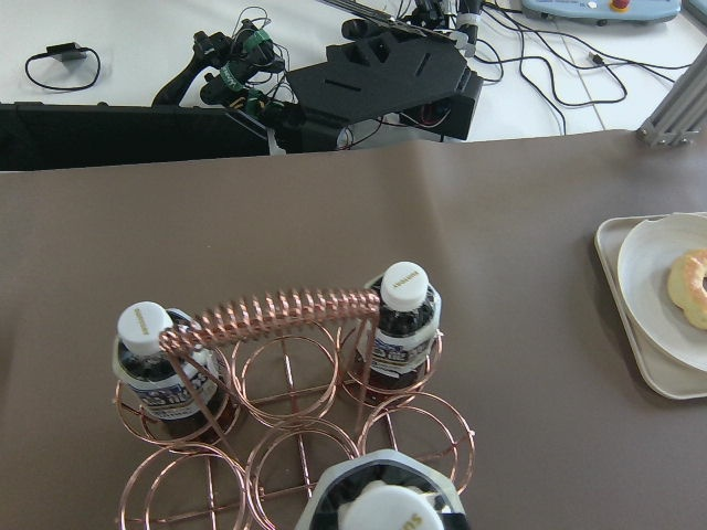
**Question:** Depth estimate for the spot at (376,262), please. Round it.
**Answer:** The spot at (376,262) sits about 59 cm away.

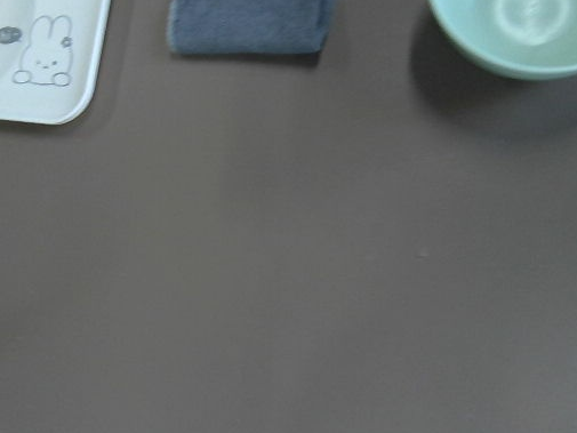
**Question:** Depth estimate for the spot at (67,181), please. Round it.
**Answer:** The spot at (67,181) sits about 43 cm away.

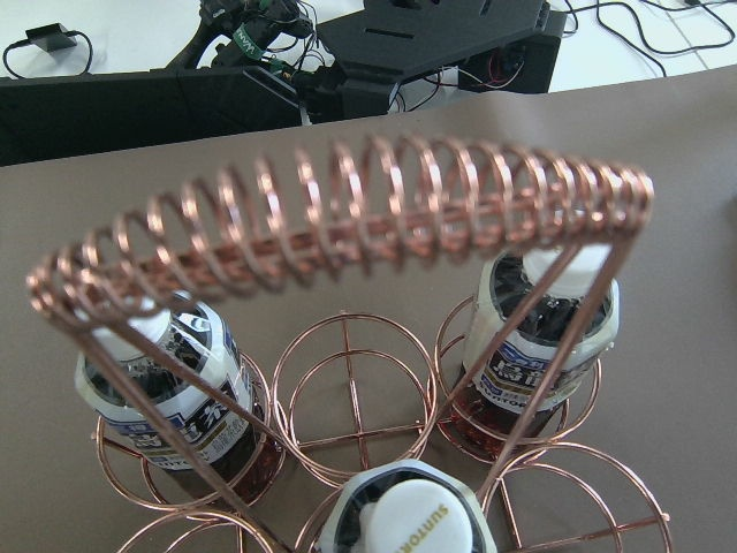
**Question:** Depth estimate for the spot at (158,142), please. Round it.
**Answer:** The spot at (158,142) sits about 56 cm away.

